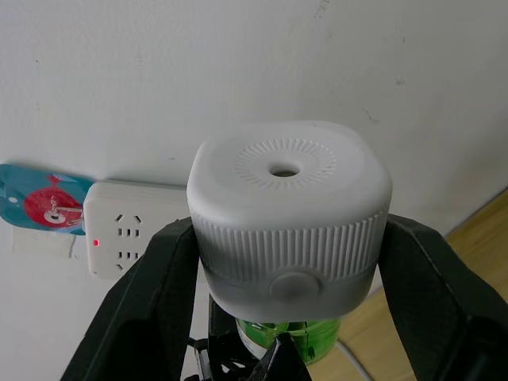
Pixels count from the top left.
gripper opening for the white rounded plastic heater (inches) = 2.0
